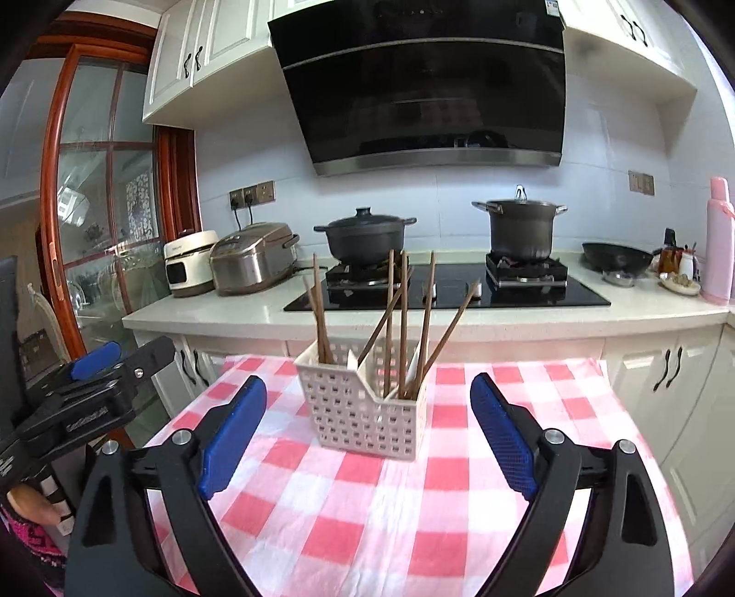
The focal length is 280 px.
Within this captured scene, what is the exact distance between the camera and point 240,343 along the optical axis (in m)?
0.672

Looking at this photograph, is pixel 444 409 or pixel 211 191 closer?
pixel 444 409

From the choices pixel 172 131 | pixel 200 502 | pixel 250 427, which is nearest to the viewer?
pixel 200 502

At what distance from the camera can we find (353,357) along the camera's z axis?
1.056 ft

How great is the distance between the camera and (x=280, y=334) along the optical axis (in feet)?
2.011

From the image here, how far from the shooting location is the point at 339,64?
63.8 centimetres

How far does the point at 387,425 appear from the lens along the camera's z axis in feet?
1.036

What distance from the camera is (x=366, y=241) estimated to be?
739 mm

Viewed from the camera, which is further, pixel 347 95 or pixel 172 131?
pixel 172 131

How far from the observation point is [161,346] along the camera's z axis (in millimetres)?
145

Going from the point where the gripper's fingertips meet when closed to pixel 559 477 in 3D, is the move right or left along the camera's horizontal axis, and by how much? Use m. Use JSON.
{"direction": "right", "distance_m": 0.052}

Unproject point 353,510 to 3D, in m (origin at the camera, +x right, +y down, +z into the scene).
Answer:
(-0.018, 0.240, 0.265)

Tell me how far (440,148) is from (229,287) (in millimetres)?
848

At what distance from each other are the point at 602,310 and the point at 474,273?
0.421 meters

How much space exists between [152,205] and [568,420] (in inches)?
68.77

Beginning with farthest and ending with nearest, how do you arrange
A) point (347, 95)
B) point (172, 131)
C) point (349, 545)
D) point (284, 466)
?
point (172, 131) > point (347, 95) > point (284, 466) > point (349, 545)

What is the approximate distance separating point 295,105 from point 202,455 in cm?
101.2

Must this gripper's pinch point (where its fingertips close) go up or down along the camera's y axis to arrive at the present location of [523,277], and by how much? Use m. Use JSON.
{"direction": "up", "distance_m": 0.106}

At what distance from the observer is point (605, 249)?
0.739m

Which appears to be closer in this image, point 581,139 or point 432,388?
point 432,388

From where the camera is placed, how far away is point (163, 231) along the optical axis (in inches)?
44.51

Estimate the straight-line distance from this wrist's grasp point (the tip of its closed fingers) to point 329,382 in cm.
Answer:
20.2

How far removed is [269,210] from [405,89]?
0.769m

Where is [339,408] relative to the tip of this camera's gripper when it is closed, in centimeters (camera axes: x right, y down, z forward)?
(-3.8, 9.1, 20.0)

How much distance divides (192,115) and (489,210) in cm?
134.1

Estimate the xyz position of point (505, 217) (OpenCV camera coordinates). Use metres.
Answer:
(0.357, -0.225, 0.659)

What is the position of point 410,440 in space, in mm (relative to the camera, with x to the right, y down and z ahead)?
(51, 168, 318)
